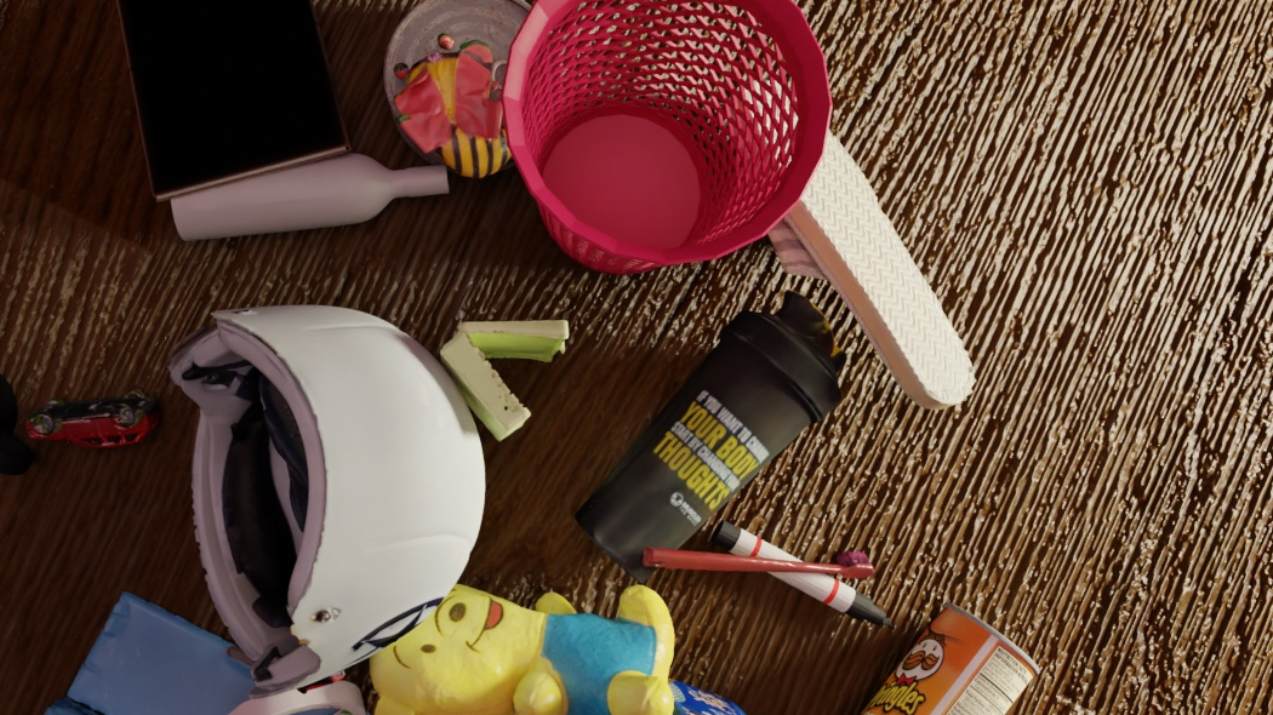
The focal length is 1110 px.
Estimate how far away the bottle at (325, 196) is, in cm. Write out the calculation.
Endpoints: (178, 231), (446, 168)
Actual size: about 20.1 cm
Apparent size = sqrt((446 - 178)^2 + (231 - 168)^2) = 275 px
Distance from the camera = focal length * actual size / apparent size = 1110 * 20.1 / 275 = 81.1 cm
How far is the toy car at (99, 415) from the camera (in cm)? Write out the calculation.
Endpoints: (24, 427), (159, 411)
Actual size: about 9.8 cm
Apparent size = sqrt((159 - 24)^2 + (427 - 411)^2) = 136 px
Distance from the camera = focal length * actual size / apparent size = 1110 * 9.8 / 136 = 80.0 cm
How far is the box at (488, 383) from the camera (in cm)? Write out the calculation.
Endpoints: (439, 350), (564, 350)
Actual size: about 8.3 cm
Apparent size = 564 - 439 = 125 px
Distance from the camera = focal length * actual size / apparent size = 1110 * 8.3 / 125 = 73.7 cm
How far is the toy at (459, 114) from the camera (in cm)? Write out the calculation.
Endpoints: (452, 36), (452, 170)
Actual size: about 9.4 cm
Apparent size = 170 - 36 = 134 px
Distance from the camera = focal length * actual size / apparent size = 1110 * 9.4 / 134 = 77.9 cm
